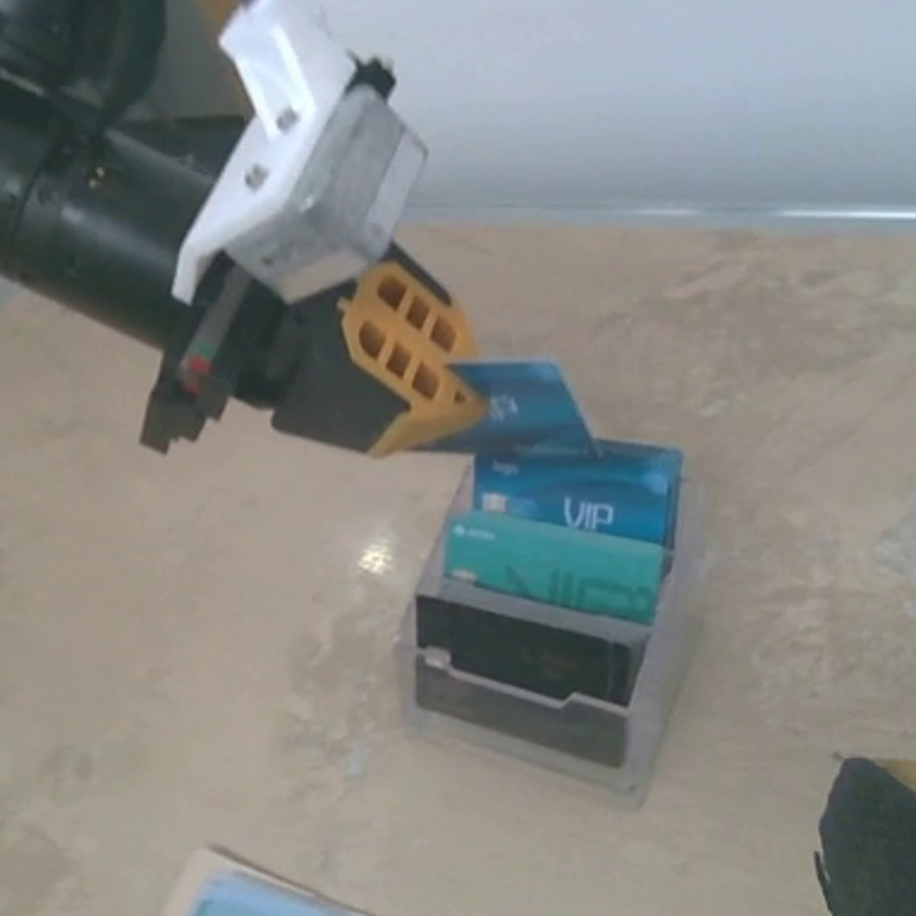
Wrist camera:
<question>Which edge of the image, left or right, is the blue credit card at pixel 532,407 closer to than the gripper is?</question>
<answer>Right.</answer>
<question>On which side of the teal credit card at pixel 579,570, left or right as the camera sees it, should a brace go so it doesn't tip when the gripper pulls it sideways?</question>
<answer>Left.</answer>
